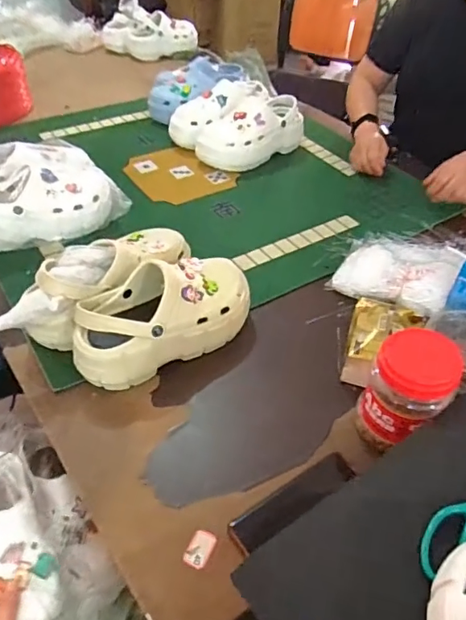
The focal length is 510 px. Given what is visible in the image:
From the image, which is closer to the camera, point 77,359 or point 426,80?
point 77,359

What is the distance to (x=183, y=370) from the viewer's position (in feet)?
2.308

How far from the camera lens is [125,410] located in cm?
65.1

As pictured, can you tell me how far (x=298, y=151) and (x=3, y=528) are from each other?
0.956 m

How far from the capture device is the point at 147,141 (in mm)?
1196

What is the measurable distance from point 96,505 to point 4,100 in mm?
1091

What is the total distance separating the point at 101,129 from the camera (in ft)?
4.082

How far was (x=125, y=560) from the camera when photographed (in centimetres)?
53.3

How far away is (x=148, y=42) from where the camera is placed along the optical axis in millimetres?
1625

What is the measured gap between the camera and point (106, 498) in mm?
580

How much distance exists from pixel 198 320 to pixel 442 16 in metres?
0.941

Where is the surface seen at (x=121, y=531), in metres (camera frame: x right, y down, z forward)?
(-0.121, 0.242, 0.552)

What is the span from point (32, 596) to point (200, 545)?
19.1cm

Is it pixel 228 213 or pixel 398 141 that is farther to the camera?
pixel 398 141

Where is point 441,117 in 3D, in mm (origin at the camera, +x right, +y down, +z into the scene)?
(482, -447, 1169)

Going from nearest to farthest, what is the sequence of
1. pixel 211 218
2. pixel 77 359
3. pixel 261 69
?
pixel 77 359 < pixel 211 218 < pixel 261 69

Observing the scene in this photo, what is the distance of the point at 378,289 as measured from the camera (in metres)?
0.807

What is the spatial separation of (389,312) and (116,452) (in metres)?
0.413

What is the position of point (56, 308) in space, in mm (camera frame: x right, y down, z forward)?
(-224, -2, 642)

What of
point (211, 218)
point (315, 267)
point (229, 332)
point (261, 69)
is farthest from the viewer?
point (261, 69)

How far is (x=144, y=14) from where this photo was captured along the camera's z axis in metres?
1.618

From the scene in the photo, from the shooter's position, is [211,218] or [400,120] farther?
[400,120]

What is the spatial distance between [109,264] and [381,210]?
60.9 centimetres
